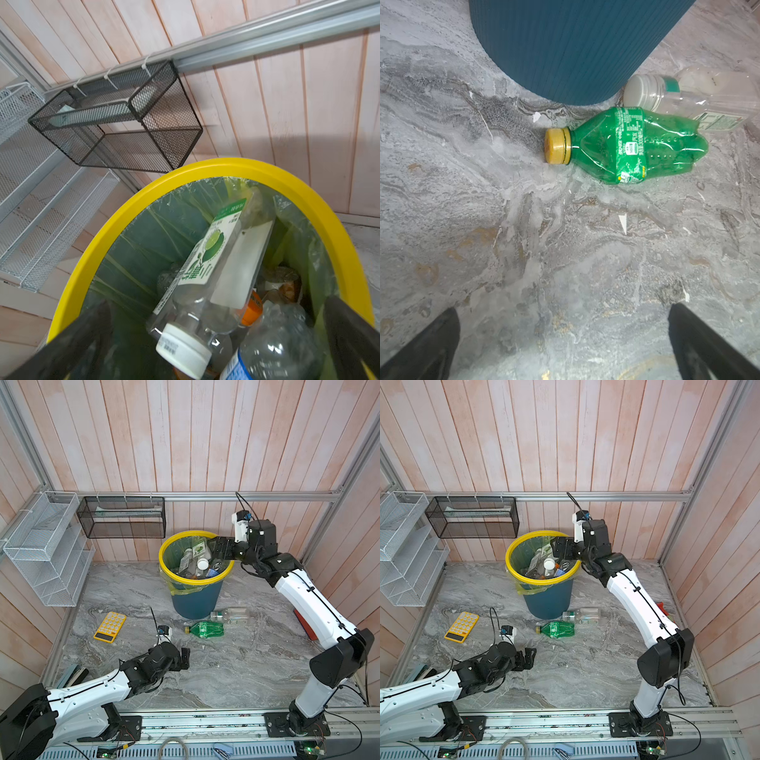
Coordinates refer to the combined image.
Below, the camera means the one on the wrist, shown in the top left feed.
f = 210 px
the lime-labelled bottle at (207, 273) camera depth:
21 centimeters
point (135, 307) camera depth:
28 centimeters
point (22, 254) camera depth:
60 centimeters
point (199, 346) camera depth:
16 centimeters
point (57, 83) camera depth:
59 centimeters
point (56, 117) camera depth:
44 centimeters
